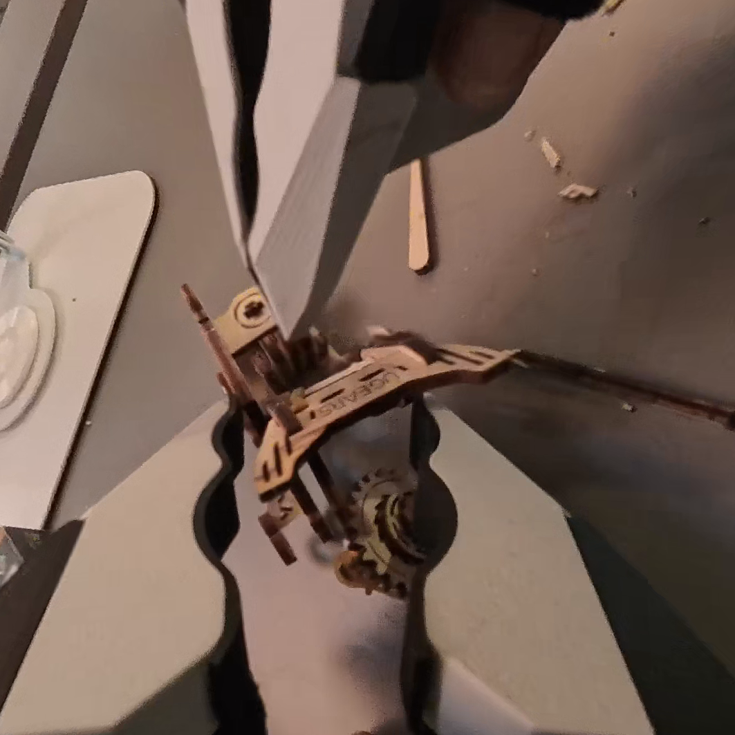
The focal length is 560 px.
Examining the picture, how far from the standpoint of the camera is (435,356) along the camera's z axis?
0.12 metres

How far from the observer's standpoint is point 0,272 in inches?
14.35

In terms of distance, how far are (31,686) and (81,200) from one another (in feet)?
1.08

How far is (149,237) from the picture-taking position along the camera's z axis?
284 millimetres

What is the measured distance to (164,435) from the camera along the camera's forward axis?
0.23 meters

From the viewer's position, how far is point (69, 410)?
26.5cm

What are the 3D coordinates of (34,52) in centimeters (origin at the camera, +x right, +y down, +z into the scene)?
(-26.9, -24.3, 47.3)

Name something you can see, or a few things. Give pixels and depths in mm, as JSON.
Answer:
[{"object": "gear", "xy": [381, 526], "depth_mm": 127}, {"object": "dark rod", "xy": [633, 389], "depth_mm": 133}, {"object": "model", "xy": [338, 411], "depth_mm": 116}]

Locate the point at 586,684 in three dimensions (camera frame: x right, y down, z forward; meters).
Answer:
(0.026, 0.038, 0.063)

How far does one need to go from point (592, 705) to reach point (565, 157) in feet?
0.49

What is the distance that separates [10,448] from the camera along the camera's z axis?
0.28 meters

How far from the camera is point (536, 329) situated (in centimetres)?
15.8

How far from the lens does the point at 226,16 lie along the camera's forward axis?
109 millimetres

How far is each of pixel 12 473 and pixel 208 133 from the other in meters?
0.20

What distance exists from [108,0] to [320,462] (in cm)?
42.4
